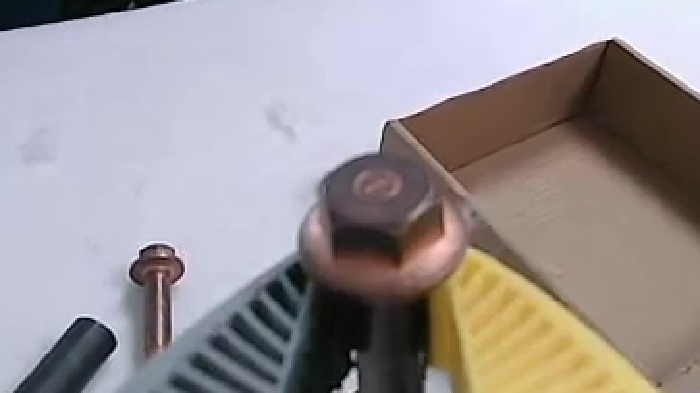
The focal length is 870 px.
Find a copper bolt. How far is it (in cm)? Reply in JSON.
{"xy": [157, 268], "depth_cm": 34.0}
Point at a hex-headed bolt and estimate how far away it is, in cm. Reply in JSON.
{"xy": [380, 205], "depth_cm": 11.2}
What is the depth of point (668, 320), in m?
0.37
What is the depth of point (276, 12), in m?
0.51
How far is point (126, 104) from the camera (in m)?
0.43
